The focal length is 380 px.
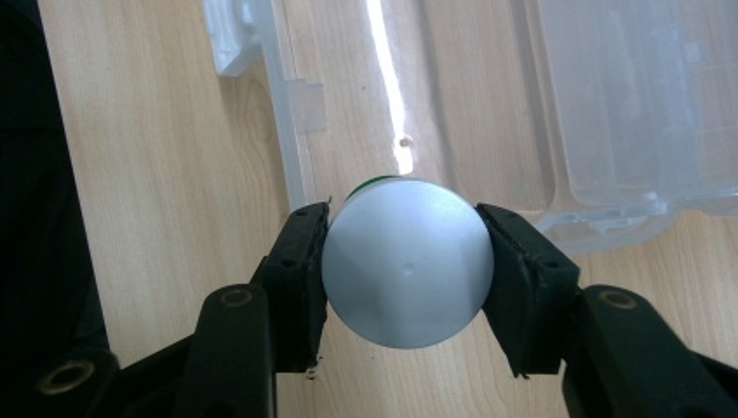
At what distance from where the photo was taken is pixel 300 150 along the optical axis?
0.265 m

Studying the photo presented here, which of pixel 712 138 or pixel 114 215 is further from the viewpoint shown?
pixel 712 138

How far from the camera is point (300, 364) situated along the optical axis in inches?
3.03

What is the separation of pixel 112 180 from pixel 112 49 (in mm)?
89

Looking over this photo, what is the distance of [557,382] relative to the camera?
0.279m

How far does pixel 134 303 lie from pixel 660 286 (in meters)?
0.383

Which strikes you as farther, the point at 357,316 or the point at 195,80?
the point at 195,80

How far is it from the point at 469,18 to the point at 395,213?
24.4 centimetres

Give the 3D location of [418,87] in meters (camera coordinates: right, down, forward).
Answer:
(0.036, -0.086, 0.271)

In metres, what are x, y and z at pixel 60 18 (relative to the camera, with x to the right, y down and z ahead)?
(-0.208, -0.128, 0.253)

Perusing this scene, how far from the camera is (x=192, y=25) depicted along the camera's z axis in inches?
10.23

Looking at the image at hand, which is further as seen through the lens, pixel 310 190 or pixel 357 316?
pixel 310 190

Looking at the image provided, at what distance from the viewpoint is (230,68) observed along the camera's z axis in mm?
205

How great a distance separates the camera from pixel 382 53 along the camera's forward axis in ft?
0.882

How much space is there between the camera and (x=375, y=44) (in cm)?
26.8

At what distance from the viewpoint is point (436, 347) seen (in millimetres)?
272

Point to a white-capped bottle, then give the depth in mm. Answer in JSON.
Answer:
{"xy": [406, 262], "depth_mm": 86}

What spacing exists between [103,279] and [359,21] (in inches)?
9.86
